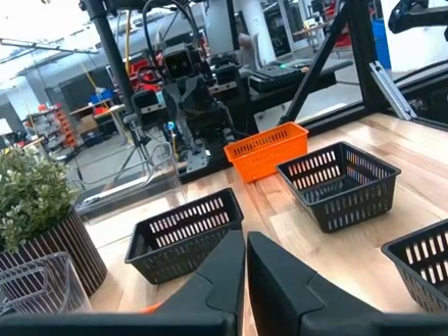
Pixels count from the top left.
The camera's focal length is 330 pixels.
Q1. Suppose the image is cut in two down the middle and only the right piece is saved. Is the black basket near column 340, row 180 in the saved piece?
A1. Yes.

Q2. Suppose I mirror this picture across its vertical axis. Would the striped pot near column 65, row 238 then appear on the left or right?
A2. Right.

